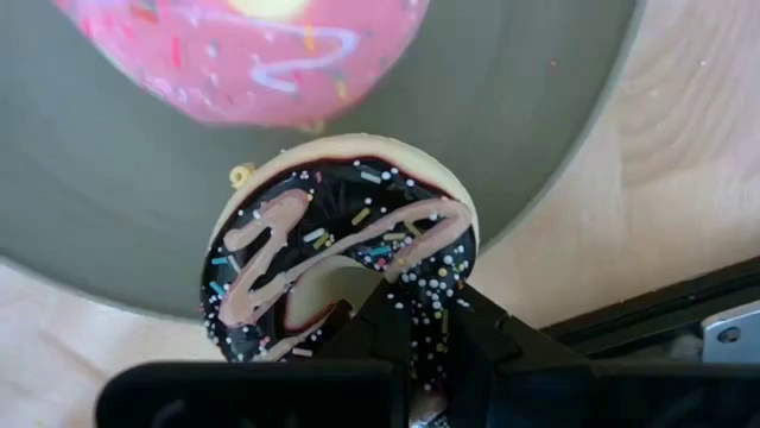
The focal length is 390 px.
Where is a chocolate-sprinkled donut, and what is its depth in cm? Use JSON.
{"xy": [349, 207], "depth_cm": 8.4}
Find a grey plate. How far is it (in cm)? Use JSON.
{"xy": [114, 168], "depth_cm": 11.8}
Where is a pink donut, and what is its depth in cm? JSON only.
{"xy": [246, 61], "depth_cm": 10.7}
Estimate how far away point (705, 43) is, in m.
0.119
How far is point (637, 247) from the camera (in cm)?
16.9
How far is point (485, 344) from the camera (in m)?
0.064
